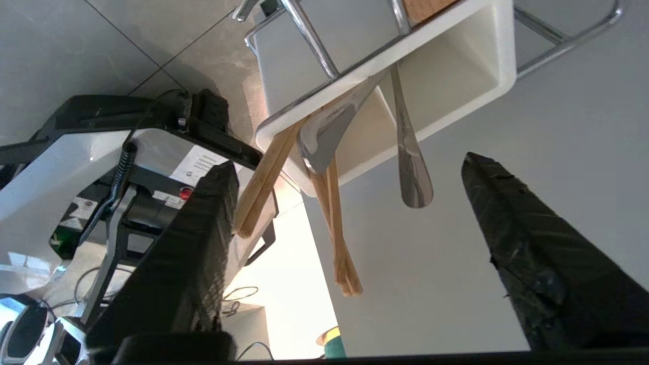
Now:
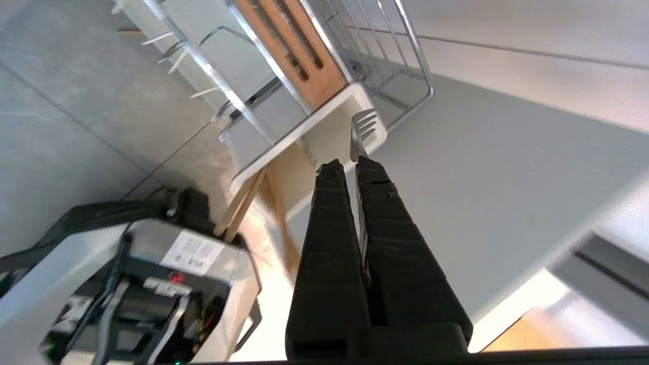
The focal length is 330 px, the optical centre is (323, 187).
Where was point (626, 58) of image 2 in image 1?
out of view
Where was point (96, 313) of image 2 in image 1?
[105, 213]
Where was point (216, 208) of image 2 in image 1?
[236, 116]
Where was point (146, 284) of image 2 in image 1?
[155, 195]
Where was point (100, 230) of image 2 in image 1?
[99, 134]
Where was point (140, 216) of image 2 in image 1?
[146, 122]
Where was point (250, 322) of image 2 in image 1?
[263, 242]
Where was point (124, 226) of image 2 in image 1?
[127, 132]
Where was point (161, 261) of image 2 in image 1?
[171, 175]
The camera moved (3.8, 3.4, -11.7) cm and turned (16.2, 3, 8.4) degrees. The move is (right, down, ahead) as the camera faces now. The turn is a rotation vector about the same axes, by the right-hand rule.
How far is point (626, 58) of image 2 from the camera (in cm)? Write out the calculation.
Same point in image 1: out of view, so can't triangulate
Estimated depth ≈ 28.3 cm
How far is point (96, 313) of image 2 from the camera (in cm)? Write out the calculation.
Same point in image 1: (105, 213)
Lens distortion: small
Corrected for the turn = (105, 213) rotated by (-16.2, -3, -8.4) degrees = (74, 353)
Parallax in y = 353 - 313 = 40 px
Pixels from centre = 353 - 187 = 166 px
Depth = (focal length × move down - pixels from centre × move ahead) / parallax = (330 × 3.4 - 166 × (-11.7)) / 40 = (1122 - (-1942.2)) / 40 = 3064.2 / 40 = 76.6 cm
